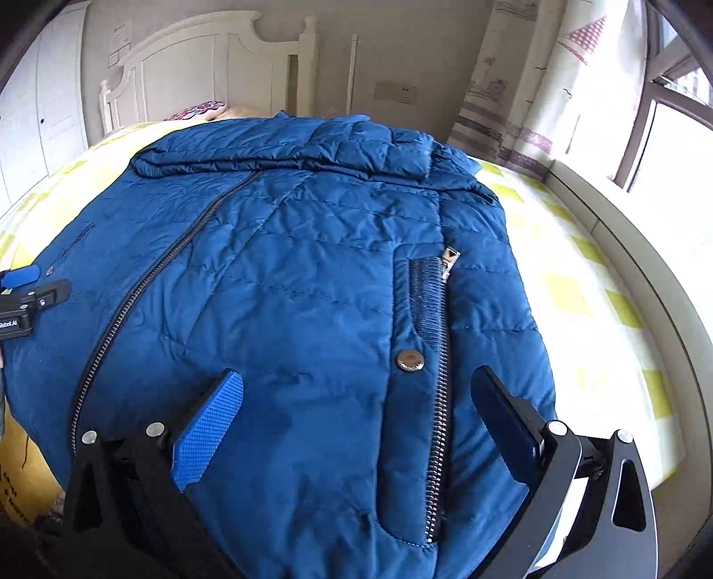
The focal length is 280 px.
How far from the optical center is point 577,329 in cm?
17.3

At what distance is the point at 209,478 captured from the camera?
8.1 cm

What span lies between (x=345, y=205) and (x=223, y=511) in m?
0.220

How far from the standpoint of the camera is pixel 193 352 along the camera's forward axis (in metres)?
0.117

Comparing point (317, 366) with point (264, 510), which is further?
point (317, 366)

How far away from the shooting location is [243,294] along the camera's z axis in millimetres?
145

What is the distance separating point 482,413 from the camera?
3.79 inches

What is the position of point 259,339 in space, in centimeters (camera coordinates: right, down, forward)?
(-4.9, 2.1, 12.7)

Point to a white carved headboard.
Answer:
(214, 58)

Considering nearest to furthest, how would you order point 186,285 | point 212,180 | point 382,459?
point 382,459
point 186,285
point 212,180

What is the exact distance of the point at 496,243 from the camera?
199 millimetres

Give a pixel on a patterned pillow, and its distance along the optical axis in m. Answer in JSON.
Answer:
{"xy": [196, 112], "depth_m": 0.770}

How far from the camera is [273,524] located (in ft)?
0.239

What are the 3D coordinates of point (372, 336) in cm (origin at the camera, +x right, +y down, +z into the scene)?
(0.6, 2.0, 13.7)

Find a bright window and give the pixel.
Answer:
(669, 116)

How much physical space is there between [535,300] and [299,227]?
0.629ft

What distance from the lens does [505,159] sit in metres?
0.506

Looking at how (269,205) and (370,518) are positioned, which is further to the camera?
(269,205)

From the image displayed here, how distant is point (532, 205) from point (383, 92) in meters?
0.967

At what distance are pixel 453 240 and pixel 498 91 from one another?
2.774ft
